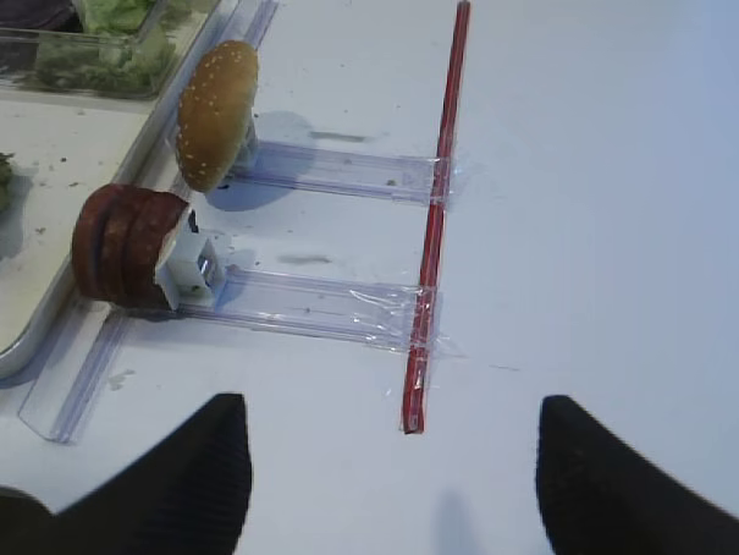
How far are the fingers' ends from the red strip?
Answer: 0.268 m.
